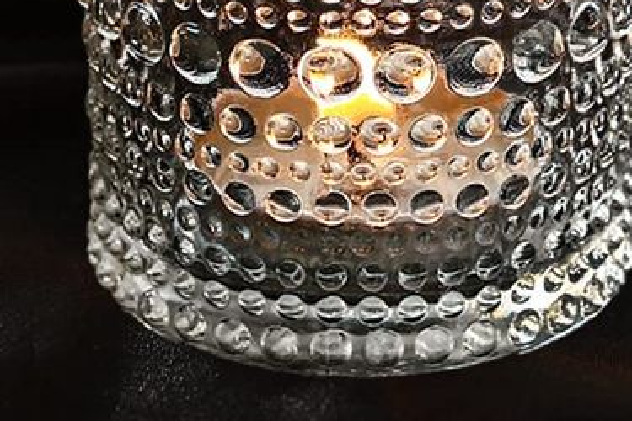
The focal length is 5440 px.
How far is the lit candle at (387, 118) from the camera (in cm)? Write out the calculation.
Edges: (195, 135), (538, 133)
Actual size: about 4.4 cm
Size in pixels = sqrt((538 - 195)^2 + (135 - 133)^2) = 343 px
Depth = focal length * actual size / size in pixels = 5440 * 4.4 / 343 = 69.8 cm
